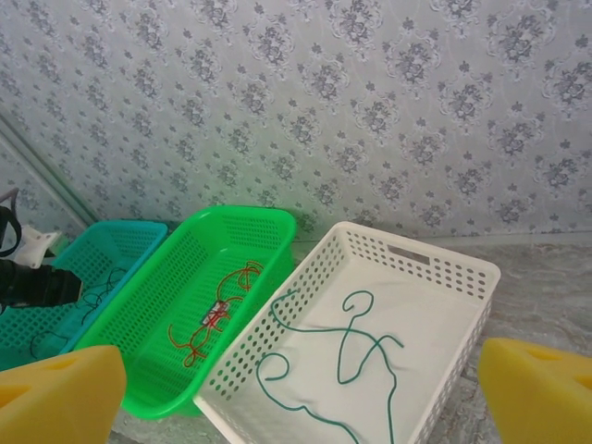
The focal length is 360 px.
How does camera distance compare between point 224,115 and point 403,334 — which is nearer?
point 403,334

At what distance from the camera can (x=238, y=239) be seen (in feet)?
2.425

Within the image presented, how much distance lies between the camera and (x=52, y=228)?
2.652 ft

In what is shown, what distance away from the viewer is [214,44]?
0.504 meters

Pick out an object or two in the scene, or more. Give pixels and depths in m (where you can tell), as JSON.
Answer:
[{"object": "white basket", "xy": [435, 269], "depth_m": 0.507}, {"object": "red cable", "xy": [217, 314]}, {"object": "green basket", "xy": [148, 314], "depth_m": 0.647}, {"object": "green cable", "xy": [361, 342]}]

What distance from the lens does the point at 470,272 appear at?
46.4cm

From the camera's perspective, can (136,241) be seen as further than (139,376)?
Yes

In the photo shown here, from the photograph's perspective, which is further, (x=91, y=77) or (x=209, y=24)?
(x=91, y=77)

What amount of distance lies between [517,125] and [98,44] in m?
0.619

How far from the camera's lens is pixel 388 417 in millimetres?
426

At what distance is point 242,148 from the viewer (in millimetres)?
615

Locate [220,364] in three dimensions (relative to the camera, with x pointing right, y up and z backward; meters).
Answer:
(-0.100, -0.186, -0.471)

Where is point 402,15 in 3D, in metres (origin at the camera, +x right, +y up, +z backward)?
(0.123, 0.241, -0.417)

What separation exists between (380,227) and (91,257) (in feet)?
2.126

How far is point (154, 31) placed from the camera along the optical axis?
0.514 m

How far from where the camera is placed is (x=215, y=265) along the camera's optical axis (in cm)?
74.1

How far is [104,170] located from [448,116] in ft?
2.189

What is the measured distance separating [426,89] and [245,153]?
30.5cm
